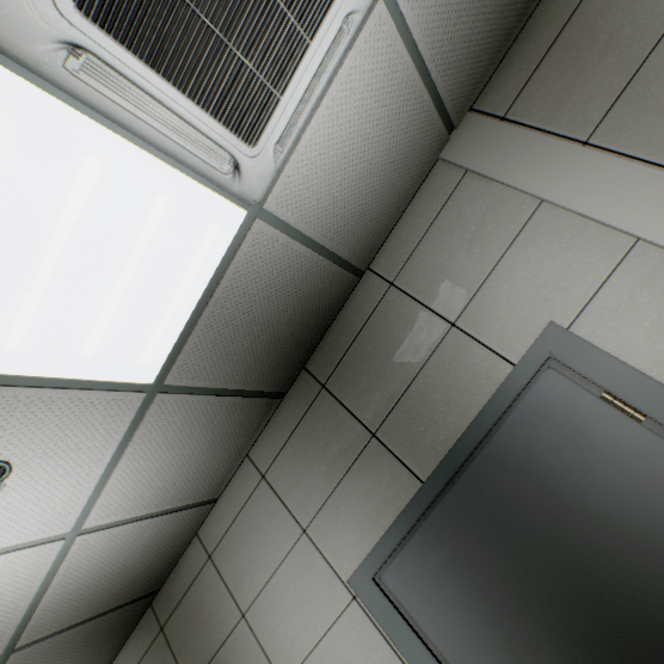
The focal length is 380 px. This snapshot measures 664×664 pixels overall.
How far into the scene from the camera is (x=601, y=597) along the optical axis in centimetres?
156

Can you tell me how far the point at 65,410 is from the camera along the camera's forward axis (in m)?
1.67

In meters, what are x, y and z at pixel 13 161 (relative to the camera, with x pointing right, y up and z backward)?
(-0.90, 0.48, -1.14)

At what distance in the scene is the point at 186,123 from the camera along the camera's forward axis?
1.32 metres

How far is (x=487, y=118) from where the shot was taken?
87.8 inches

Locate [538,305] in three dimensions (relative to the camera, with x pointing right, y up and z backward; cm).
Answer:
(106, 13, -193)

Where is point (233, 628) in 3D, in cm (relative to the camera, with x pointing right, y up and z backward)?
(-69, -209, -264)

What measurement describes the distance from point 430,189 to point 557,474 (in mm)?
1747

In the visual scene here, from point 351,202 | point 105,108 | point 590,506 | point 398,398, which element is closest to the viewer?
point 105,108

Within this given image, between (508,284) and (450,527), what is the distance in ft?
4.34

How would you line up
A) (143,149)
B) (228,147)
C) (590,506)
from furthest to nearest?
(590,506) → (228,147) → (143,149)

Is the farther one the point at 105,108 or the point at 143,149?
the point at 143,149

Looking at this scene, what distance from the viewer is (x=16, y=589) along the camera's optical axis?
206 centimetres

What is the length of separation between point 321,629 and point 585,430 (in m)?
1.92

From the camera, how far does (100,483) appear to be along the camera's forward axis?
6.73 feet

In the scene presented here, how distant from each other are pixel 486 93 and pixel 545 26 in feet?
1.40

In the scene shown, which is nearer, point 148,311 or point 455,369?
point 148,311

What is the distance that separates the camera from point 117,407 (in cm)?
184

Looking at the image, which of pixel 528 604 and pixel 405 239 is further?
pixel 405 239

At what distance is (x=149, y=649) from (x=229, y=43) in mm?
4104

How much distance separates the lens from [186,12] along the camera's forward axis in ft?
3.82

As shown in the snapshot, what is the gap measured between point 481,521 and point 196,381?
1653 mm

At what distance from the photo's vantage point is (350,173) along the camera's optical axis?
77.9 inches
